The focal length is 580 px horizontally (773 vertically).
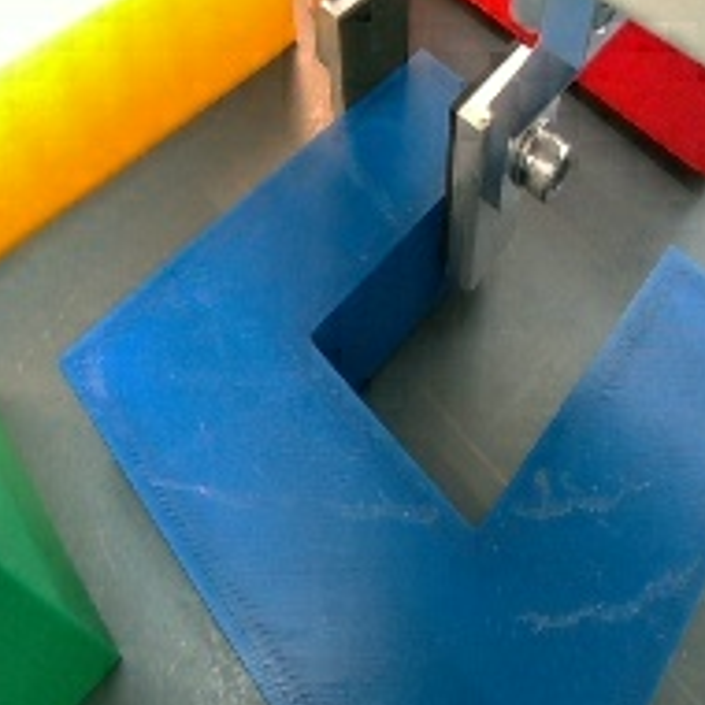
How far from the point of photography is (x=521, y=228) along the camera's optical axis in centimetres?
15.9

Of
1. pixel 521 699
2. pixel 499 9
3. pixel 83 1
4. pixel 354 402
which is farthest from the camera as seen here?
pixel 499 9

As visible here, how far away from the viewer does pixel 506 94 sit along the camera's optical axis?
0.117 metres

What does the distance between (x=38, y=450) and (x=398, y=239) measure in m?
0.088

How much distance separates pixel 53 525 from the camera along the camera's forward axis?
0.127 m

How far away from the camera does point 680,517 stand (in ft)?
0.326

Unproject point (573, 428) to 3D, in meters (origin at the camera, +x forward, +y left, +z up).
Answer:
(0.108, -0.042, -0.011)

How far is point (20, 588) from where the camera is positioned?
8.4 centimetres

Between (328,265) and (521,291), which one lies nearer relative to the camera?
(328,265)

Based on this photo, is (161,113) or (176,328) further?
(161,113)

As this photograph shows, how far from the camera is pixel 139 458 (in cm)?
11.0

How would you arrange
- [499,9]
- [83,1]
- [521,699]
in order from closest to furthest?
[521,699], [83,1], [499,9]

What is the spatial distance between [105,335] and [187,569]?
0.043 metres

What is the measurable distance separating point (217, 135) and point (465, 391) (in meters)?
0.093

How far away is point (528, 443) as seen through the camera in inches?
5.27

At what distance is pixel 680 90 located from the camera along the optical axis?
153mm

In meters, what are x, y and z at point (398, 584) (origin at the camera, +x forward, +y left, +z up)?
(0.097, -0.008, -0.029)

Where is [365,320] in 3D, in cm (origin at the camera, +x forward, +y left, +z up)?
(13.3, -0.3, 0.6)

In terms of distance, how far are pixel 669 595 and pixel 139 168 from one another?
0.499 ft

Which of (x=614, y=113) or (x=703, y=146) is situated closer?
(x=703, y=146)

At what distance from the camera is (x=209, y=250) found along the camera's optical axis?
12.9cm

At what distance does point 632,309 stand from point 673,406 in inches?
0.71
